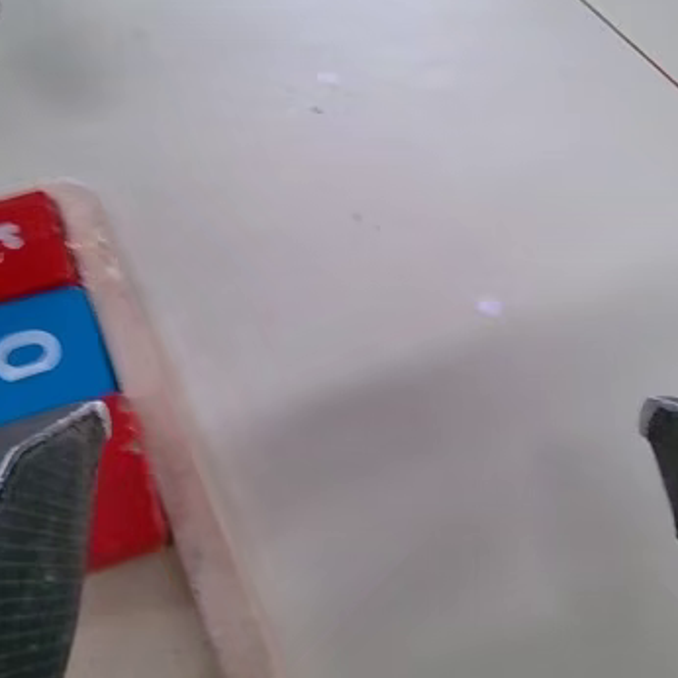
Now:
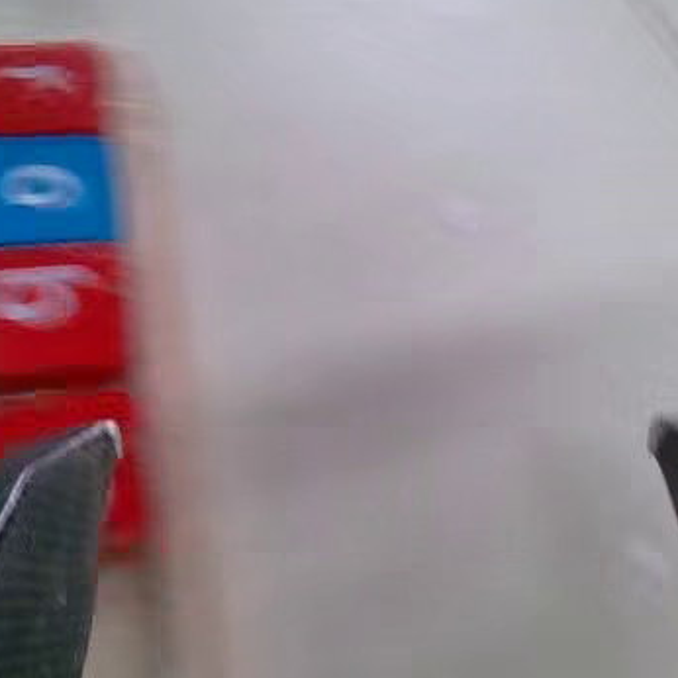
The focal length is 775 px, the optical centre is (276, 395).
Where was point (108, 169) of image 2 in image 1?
[82, 322]
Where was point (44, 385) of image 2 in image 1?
hidden
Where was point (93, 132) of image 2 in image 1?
[60, 285]
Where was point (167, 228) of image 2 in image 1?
[154, 370]
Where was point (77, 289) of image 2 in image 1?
hidden
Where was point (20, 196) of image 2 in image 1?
out of view
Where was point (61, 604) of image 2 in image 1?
on the gripper
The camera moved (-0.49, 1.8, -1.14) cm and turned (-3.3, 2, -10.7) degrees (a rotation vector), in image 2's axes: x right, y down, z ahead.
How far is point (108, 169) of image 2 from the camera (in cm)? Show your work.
Same point in image 1: (82, 322)
Lens distortion: small
Without the rotation = (82, 322) rotated by (3.3, -2, 10.7) degrees = (73, 238)
Disparity in y = 238 − 169 = 69 px
Pixels from centre = 238 − 395 = -157 px
Depth = (focal length × move down − pixels from centre × move ahead) ÷ disparity = (775 × 1.8 − (-157) × (-1.14)) ÷ 69 = (1395 − 178.98) ÷ 69 = 1216.02 ÷ 69 = 17.6 cm
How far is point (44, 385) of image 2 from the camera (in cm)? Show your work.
Same point in image 1: hidden, so can't triangulate
Estimated depth ≈ 14.7 cm
